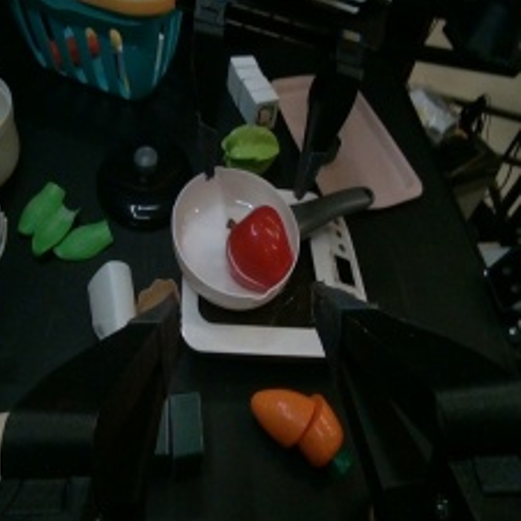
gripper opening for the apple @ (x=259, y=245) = 5 cm
